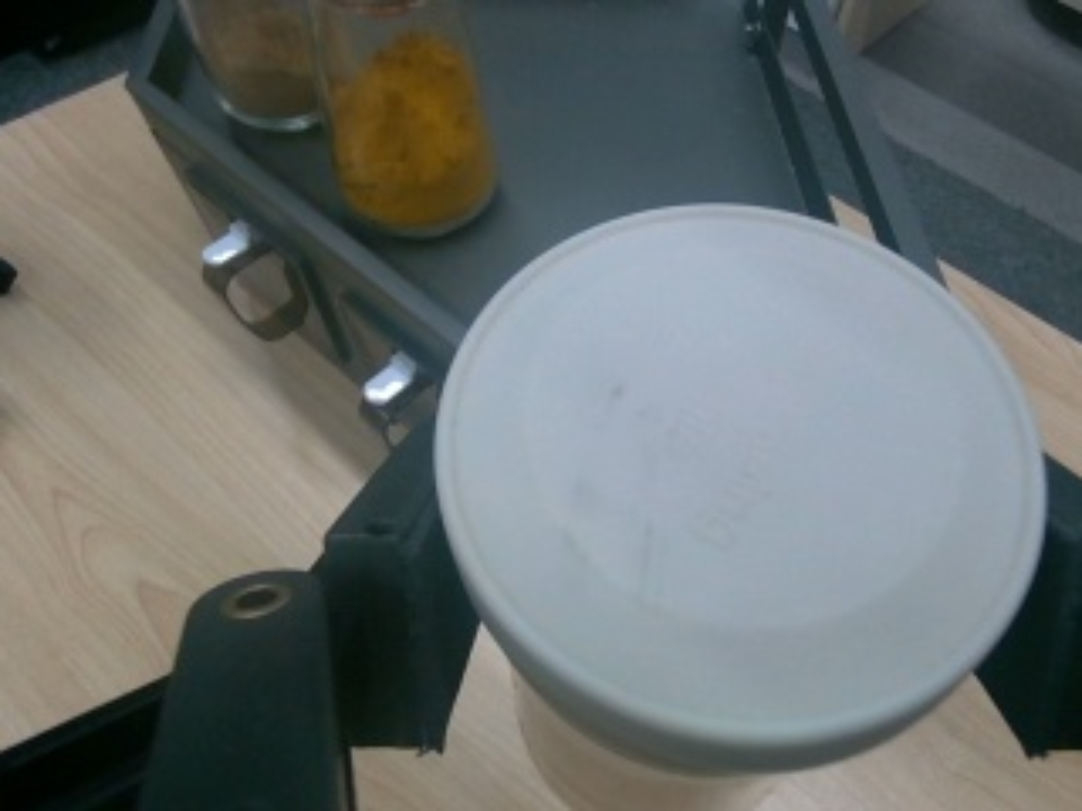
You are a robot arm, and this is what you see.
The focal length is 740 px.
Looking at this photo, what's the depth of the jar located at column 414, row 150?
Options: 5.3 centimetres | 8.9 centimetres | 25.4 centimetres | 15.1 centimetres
25.4 centimetres
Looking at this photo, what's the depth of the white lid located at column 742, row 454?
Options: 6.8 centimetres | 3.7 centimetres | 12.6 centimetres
6.8 centimetres
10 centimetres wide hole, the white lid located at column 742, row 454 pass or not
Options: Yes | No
Yes
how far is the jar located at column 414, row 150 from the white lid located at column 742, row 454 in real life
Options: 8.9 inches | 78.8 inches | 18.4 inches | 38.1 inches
8.9 inches
